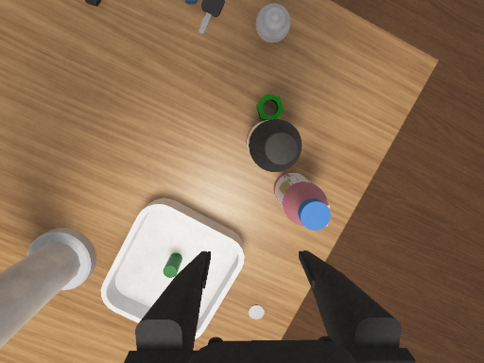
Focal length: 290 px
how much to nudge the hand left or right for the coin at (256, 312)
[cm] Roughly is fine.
My estimate is 2 cm right.
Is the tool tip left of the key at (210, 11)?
No.
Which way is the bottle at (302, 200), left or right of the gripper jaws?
For the bottle at (302, 200), it's right.
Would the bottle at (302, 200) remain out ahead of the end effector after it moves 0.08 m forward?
Yes.
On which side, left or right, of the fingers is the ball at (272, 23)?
Right.
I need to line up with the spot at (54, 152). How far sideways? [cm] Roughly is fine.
About 27 cm left, I think.
